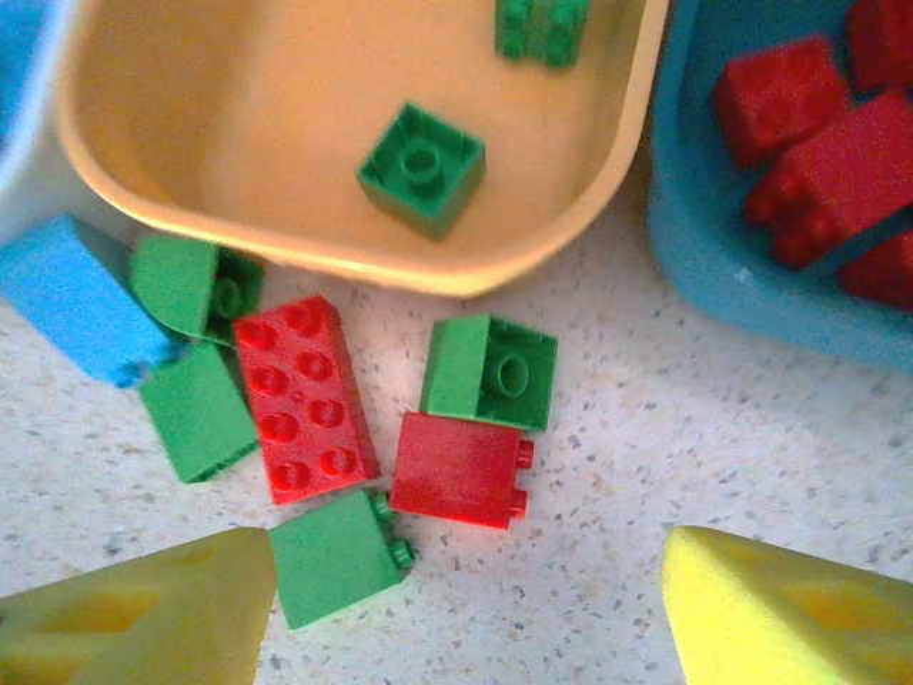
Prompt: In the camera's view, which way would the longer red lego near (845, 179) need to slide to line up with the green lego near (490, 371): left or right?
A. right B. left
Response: B. left

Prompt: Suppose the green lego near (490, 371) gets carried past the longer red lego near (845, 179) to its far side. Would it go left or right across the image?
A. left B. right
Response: B. right

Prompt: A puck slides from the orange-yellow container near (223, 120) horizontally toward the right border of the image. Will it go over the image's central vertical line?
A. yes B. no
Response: A. yes

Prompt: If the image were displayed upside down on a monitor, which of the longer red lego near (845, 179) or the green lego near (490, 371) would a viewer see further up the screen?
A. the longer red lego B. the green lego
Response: B. the green lego

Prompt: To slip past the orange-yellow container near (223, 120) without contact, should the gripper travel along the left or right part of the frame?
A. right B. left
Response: A. right

